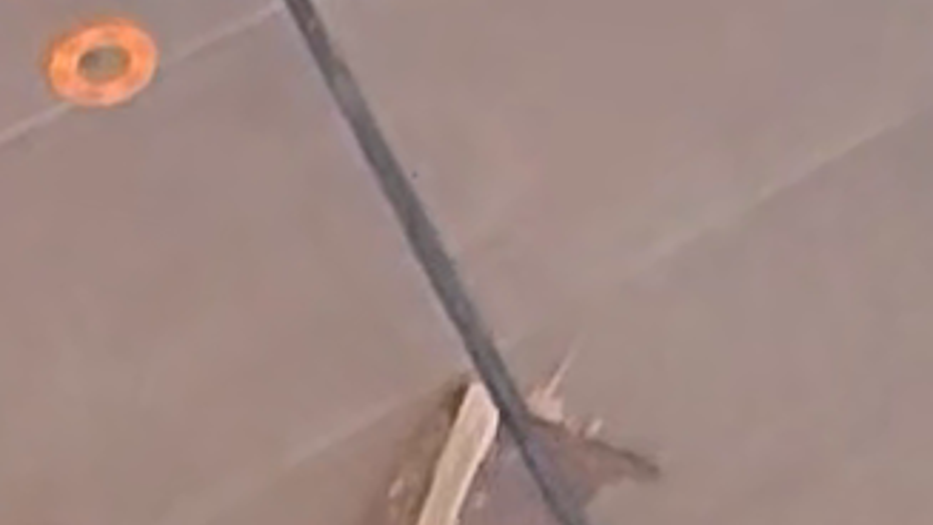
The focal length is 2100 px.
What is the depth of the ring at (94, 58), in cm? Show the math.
Endpoints: (43, 63), (158, 63)
Real size ≈ 3.5 cm
Apparent size = 158 − 43 = 115 px
Distance from the camera = focal length × real size ÷ apparent size = 2100 × 3.5 ÷ 115 = 63.9 cm
